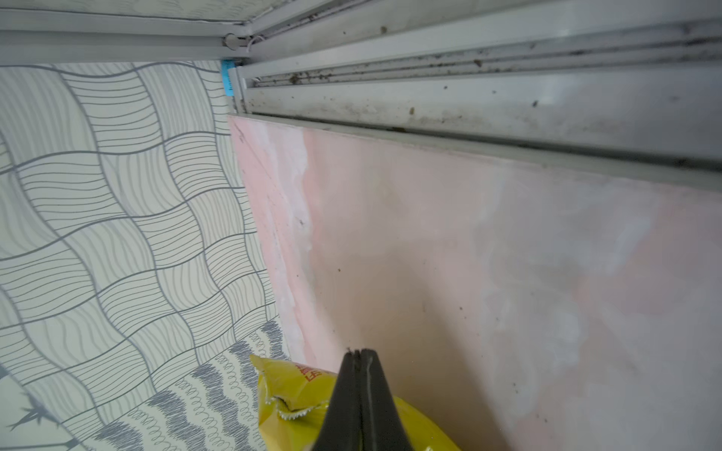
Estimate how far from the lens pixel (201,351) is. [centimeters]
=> Around 38.9 cm.
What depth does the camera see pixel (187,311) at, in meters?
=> About 0.359 m from the camera.
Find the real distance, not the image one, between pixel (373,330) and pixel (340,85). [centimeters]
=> ~16.4 cm
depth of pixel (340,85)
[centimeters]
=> 15.7 cm or so.
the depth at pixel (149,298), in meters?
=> Somewhere near 0.323 m.
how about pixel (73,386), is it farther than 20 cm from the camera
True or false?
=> True.
